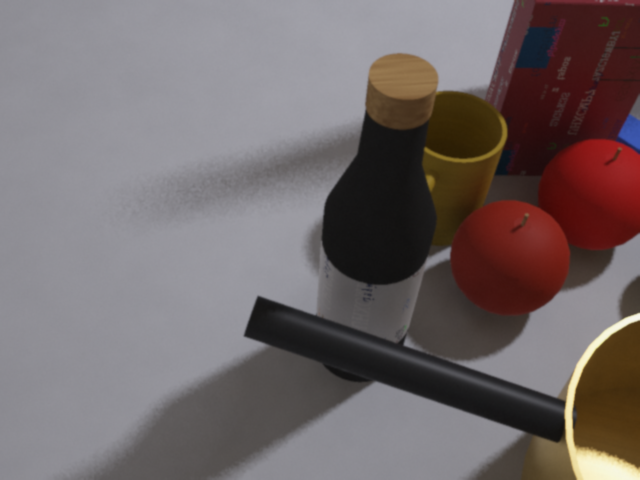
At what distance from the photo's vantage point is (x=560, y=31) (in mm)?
480

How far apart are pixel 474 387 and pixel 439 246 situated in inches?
7.70

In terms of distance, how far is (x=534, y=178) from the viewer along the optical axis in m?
0.59

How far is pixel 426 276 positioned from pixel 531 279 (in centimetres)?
8.9

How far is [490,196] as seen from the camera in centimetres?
57.9

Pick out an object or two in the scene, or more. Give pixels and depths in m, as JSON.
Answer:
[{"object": "bottle", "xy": [381, 209], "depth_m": 0.351}]

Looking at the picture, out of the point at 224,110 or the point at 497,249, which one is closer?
the point at 497,249

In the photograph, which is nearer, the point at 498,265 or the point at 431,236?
the point at 431,236

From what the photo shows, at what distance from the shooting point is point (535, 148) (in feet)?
1.86

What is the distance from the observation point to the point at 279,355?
48.6 centimetres

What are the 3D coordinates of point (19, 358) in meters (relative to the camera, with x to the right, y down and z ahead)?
(-0.197, 0.078, 0.477)

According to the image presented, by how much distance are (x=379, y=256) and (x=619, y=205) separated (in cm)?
21.9

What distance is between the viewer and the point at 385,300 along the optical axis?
39.8 cm

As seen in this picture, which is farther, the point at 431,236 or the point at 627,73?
the point at 627,73

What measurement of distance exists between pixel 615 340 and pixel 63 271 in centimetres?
36.8

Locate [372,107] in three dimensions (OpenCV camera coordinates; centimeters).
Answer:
(2.3, -5.7, 31.4)

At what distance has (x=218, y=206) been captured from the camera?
561 millimetres

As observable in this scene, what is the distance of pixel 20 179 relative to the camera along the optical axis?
569 mm
